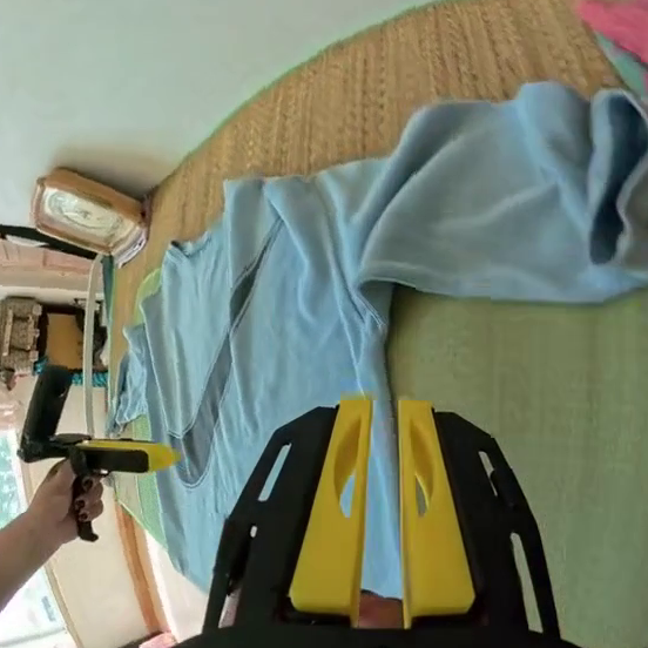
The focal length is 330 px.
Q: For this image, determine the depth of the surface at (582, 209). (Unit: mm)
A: 204 mm
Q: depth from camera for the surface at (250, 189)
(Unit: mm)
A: 522 mm
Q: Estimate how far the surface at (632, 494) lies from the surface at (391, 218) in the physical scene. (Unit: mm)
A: 306 mm
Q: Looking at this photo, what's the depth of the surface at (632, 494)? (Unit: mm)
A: 146 mm
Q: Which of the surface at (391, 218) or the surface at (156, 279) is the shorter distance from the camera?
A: the surface at (391, 218)
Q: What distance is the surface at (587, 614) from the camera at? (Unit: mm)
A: 134 mm
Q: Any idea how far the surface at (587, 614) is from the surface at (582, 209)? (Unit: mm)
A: 340 mm
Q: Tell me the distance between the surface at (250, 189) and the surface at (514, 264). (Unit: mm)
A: 426 mm
